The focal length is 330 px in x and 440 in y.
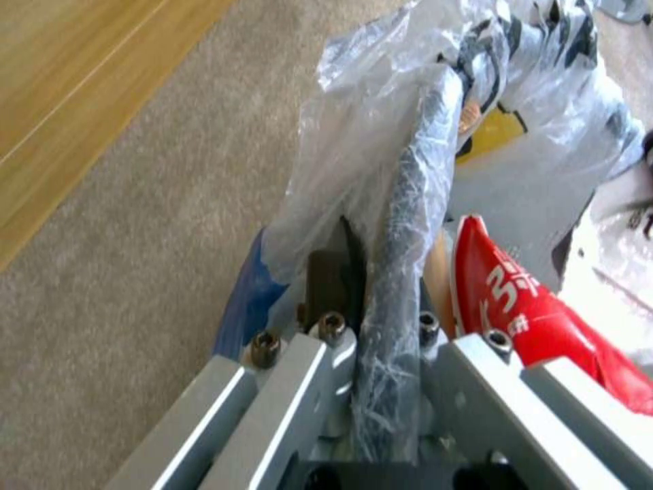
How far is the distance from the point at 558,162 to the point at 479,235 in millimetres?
73

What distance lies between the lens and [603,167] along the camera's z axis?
167 mm

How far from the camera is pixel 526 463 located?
2.48 inches

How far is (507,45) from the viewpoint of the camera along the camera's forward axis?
127 millimetres

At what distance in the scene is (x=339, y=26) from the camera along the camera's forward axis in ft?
2.048

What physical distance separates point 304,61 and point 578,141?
0.473 meters

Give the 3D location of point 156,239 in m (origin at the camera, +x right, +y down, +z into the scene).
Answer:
(-0.197, -0.008, 0.389)

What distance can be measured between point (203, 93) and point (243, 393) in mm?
461

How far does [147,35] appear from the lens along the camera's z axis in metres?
0.398

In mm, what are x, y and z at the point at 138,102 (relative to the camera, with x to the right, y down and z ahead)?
(-239, -140, 423)

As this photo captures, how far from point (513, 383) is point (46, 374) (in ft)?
1.309

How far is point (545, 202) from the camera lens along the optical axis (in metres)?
0.184

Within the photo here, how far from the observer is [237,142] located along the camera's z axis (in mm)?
467

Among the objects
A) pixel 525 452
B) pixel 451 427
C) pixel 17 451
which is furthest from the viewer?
pixel 17 451

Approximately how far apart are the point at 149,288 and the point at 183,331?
5.3 cm

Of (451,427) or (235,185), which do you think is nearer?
(451,427)

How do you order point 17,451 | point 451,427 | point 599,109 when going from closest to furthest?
point 451,427 < point 599,109 < point 17,451

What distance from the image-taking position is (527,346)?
0.340ft

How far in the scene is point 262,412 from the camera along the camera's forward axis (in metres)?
0.072

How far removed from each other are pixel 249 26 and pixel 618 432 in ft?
1.948

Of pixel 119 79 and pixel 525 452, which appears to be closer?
pixel 525 452

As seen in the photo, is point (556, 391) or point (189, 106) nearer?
point (556, 391)

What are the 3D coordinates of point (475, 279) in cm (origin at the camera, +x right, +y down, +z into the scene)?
(5.8, 0.9, 12.7)
